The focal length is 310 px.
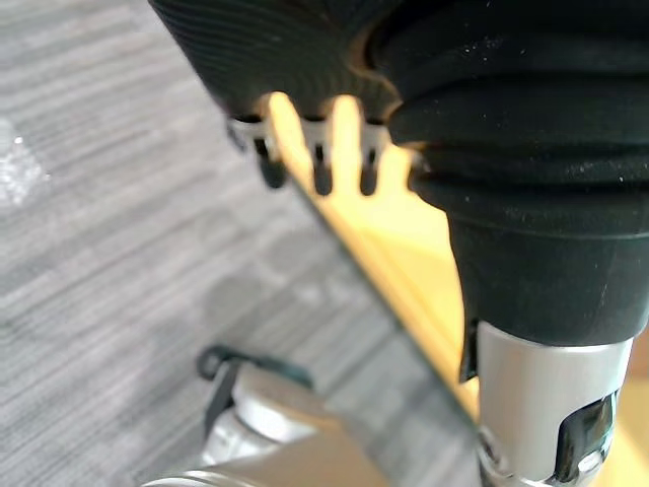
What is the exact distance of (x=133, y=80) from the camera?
1.899 ft

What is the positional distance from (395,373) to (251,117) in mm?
540

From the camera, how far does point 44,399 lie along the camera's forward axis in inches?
16.11

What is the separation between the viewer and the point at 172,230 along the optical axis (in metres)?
0.52

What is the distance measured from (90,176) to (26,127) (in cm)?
13.3

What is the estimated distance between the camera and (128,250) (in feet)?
1.61

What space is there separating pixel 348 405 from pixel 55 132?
0.67 metres

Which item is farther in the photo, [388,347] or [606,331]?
[388,347]

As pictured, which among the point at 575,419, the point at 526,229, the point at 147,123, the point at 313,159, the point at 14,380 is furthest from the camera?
the point at 147,123

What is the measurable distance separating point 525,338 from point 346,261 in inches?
20.39

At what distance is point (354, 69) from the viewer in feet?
0.26

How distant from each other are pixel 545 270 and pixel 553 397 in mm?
40

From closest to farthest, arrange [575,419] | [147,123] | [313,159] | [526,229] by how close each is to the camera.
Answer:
1. [526,229]
2. [575,419]
3. [313,159]
4. [147,123]

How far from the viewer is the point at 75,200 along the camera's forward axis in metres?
0.49

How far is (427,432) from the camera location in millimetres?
539

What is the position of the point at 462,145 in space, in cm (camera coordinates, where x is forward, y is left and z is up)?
(6.6, -2.7, 2.3)

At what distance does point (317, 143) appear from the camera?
0.13 m

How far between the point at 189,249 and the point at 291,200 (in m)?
0.20

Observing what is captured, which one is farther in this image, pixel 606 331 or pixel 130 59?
pixel 130 59

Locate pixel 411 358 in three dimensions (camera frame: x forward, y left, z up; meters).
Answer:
(0.573, -0.143, -0.199)

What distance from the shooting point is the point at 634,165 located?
6.4cm

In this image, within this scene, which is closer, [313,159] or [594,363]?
[594,363]

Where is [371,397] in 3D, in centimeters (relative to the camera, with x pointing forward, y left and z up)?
(53.0, -6.4, -25.1)
